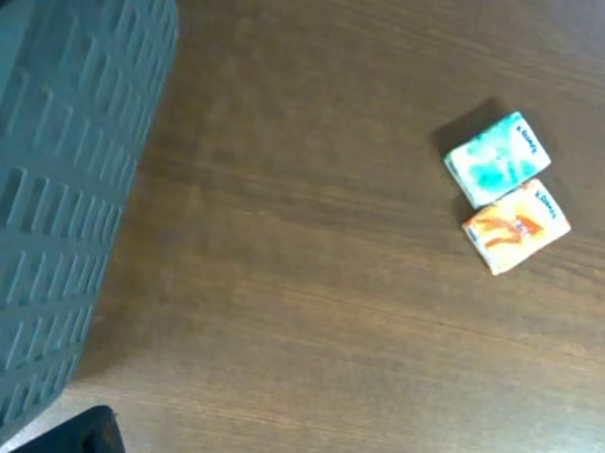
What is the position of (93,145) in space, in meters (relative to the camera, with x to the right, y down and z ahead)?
(-0.122, -0.048, 0.340)

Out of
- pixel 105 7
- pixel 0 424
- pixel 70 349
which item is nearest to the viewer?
pixel 105 7

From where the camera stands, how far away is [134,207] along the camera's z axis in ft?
1.523

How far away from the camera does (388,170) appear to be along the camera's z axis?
1.513 ft

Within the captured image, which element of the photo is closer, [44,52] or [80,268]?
[44,52]

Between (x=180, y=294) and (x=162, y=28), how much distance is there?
8.06 inches

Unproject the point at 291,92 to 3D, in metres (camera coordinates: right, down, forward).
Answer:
(-0.008, -0.116, 0.471)

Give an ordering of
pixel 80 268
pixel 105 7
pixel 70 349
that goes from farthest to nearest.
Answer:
pixel 70 349
pixel 80 268
pixel 105 7

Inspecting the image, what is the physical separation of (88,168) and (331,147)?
0.198 m

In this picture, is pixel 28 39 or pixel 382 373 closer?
pixel 28 39

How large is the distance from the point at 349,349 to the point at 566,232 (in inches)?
8.28

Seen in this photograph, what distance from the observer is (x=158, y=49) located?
0.416m

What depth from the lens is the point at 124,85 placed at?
0.364 m

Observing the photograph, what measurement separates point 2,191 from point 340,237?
262 millimetres

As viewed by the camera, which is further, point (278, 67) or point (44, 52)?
point (278, 67)

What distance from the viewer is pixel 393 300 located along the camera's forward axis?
449 millimetres

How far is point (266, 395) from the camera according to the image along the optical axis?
1.457 ft

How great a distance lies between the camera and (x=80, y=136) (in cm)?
31.5

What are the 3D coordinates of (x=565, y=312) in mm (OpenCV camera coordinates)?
(235, 77, 443)

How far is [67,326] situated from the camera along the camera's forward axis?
1.300 ft

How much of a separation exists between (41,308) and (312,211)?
21.2 cm

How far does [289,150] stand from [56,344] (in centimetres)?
22.7

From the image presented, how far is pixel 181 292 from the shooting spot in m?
0.456
